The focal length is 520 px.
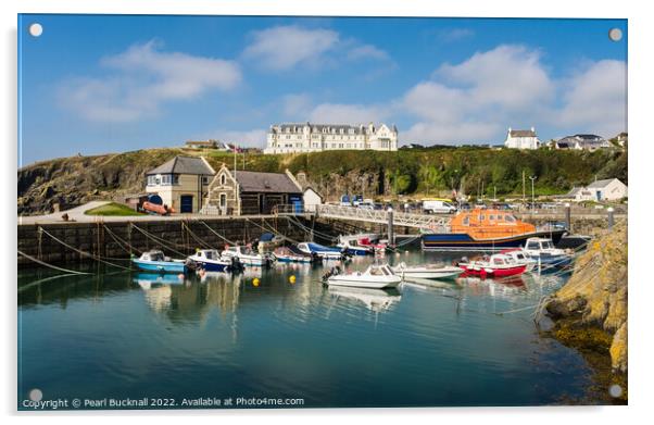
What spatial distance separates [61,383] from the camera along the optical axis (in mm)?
12164

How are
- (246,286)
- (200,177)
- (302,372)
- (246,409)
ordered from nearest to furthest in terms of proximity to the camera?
(246,409)
(302,372)
(246,286)
(200,177)

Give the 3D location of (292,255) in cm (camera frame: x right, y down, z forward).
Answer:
(-240, 305, 3631)

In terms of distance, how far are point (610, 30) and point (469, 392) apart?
9.01 m

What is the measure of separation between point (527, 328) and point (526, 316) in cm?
191

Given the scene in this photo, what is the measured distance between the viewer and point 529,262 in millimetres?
31062

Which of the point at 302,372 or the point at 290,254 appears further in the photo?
the point at 290,254

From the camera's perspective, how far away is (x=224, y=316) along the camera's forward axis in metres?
19.6

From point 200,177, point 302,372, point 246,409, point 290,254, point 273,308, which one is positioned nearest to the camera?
point 246,409

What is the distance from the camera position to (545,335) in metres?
16.6

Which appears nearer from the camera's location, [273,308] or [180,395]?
[180,395]

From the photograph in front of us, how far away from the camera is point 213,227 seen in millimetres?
40156

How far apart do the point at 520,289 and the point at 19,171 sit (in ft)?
72.3

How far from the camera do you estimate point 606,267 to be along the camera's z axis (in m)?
14.6

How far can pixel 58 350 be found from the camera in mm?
14820

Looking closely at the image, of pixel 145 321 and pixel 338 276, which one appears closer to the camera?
pixel 145 321

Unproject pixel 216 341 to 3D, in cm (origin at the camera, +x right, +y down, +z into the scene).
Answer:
(-339, 397, 1590)

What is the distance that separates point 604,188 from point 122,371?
147 ft

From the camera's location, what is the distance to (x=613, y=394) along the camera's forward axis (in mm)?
11586

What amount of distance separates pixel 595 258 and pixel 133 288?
20.4 meters

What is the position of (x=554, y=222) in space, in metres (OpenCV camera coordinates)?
(22.54, 0.97, 51.28)

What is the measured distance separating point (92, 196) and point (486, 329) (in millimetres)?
71425

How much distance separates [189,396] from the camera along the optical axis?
11523mm
